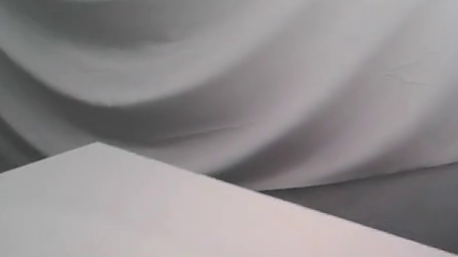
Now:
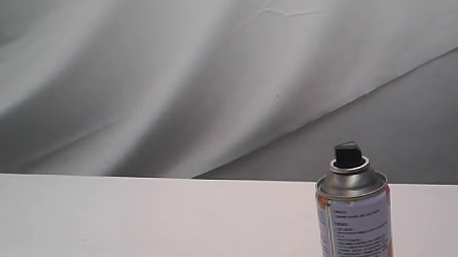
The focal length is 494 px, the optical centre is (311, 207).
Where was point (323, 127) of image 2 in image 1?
[416, 178]
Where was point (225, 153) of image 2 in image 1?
[325, 176]
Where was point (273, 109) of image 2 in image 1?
[376, 153]
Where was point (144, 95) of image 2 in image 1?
[269, 114]
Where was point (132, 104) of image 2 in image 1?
[257, 118]
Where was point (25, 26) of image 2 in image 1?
[186, 34]
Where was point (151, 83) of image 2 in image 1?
[278, 106]
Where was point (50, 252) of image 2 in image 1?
[192, 254]
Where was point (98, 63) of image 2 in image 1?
[239, 79]
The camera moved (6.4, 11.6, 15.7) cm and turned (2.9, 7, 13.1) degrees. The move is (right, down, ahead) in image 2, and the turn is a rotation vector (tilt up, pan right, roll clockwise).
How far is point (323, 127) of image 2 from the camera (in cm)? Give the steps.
Match in image 1: (416, 178)
Lens distortion: small
Without the rotation = (416, 178) rotated by (-2.9, -7, -13.1) degrees = (348, 187)
Parallax in y = 187 − 127 = 60 px
Pixels from centre = 187 − 207 = -20 px
Depth = (focal length × move down − pixels from centre × move ahead) / parallax = (494 × 11.6 − (-20) × 15.7) / 60 = (5730.4 − (-314)) / 60 = 6044.4 / 60 = 100.7 cm
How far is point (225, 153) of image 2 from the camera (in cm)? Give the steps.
Match in image 1: (325, 176)
Lens distortion: small
Without the rotation = (325, 176) rotated by (-2.9, -7, -13.1) degrees = (260, 205)
Parallax in y = 205 − 153 = 52 px
Pixels from centre = 205 − 207 = -2 px
Depth = (focal length × move down − pixels from centre × move ahead) / parallax = (494 × 11.6 − (-2) × 15.7) / 52 = (5730.4 − (-31.4)) / 52 = 5761.8 / 52 = 110.8 cm
